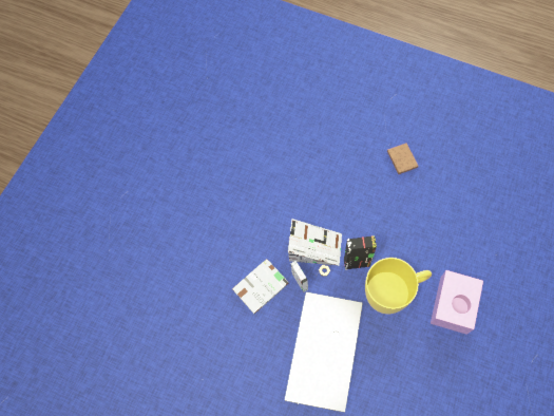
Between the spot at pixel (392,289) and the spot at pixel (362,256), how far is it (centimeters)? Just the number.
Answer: 9.7
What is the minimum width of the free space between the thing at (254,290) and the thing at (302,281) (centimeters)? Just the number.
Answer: 1.3
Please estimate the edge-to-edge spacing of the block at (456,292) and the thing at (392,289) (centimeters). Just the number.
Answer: 2.0
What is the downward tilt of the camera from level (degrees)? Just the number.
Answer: 68
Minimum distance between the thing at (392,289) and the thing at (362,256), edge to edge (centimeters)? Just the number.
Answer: 1.2
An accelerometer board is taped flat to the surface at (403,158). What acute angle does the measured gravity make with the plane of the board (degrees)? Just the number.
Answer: 90
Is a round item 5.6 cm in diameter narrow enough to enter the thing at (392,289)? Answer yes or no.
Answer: Yes.
